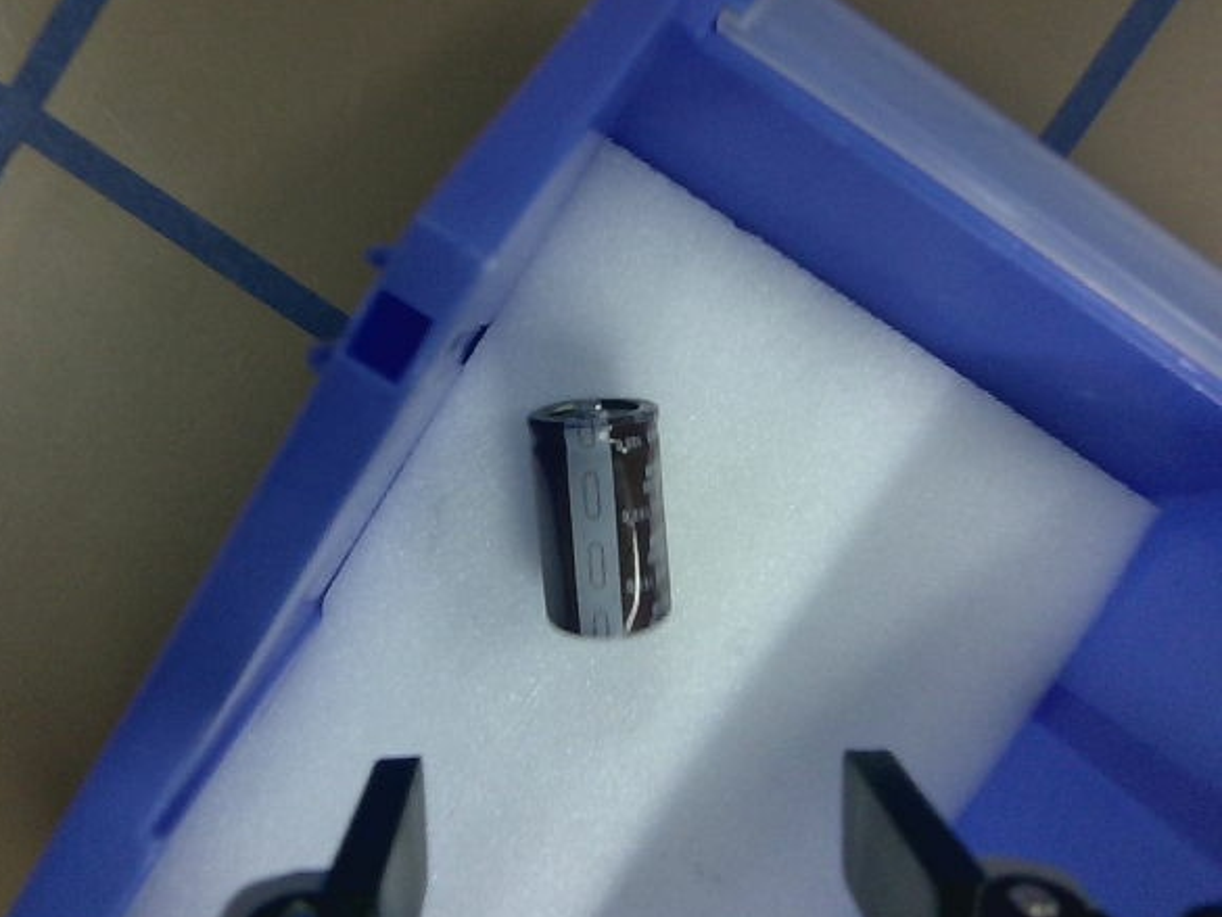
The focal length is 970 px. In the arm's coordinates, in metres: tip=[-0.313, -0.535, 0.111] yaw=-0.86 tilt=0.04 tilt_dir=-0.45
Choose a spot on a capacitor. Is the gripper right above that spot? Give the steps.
Capacitor: at (598, 448)
Where the gripper would land: (588, 625)
Error right in the image ≈ 0.000 m
Error up in the image ≈ 0.051 m
Image right, in the arm's axes = (cos(yaw), sin(yaw)) = (cos(-0.86), sin(-0.86)) = (0.652, -0.758)
Image up, in the arm's axes = (-sin(yaw), cos(yaw)) = (0.758, 0.652)
Move = error right × image right + error up × image up = 0.000 × (0.652, -0.758) + 0.051 × (0.758, 0.652) = (0.039, 0.033) m
Target = tip + move = (-0.313, -0.535) + (0.039, 0.033) = (-0.274, -0.502) m
Length of the move = √(0.039² + 0.033²) = 0.051 m
Lined up (within 0.02 m)? 0.051 ≥ 0.02, so no
